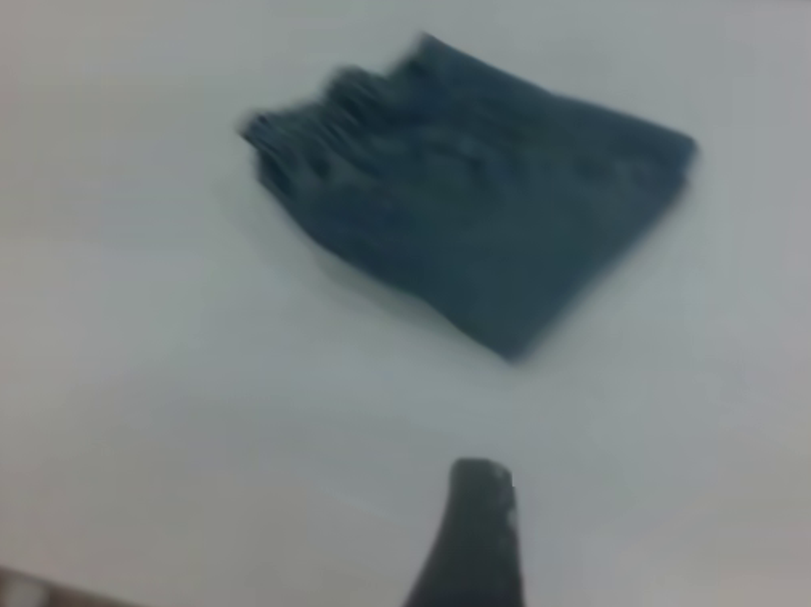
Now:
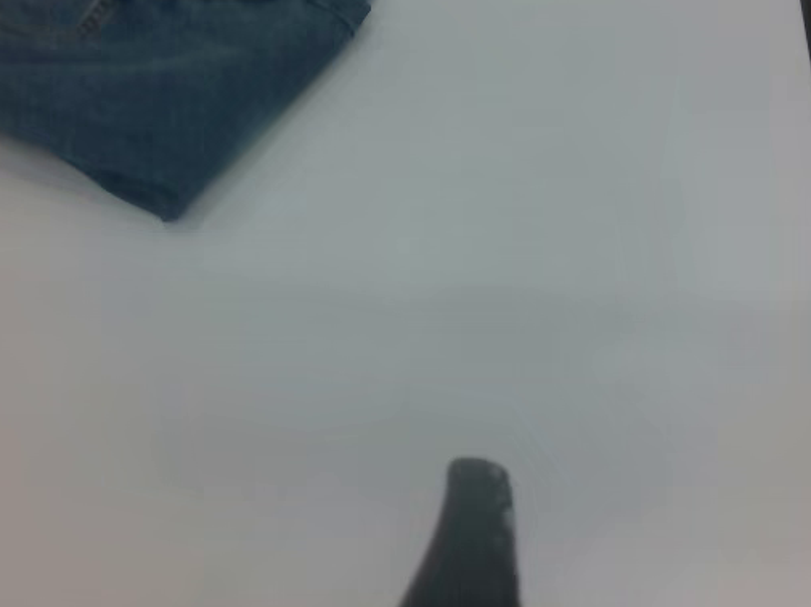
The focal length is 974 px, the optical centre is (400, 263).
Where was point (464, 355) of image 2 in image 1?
[770, 510]
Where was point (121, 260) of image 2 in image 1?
[473, 393]
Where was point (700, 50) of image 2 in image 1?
out of view
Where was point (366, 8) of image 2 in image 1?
[686, 182]
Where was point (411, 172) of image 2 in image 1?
[724, 335]
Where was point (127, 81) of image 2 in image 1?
[485, 245]
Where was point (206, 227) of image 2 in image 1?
[542, 370]
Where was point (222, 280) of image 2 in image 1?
[555, 417]
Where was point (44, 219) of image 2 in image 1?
[414, 352]
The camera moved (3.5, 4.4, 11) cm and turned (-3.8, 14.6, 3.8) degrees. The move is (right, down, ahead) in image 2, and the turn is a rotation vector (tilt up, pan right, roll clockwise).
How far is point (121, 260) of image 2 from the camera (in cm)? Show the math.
In image 1: (473, 393)
Lens distortion: small
With the camera's turn undone = (473, 393) rotated by (3.8, -14.6, -3.8) degrees = (230, 332)
Parallax in x = 230 - 121 = 109 px
Pixels from centre = 230 - 400 = -170 px
Depth = (focal length × move right - pixels from centre × move ahead) / parallax = (974 × 3.5 - (-170) × 11) / 109 = (3409 - (-1870)) / 109 = 5279 / 109 = 48.4 cm
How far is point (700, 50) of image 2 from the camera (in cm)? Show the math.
In image 1: out of view, so can't triangulate
Depth by eye ≈ 57.9 cm
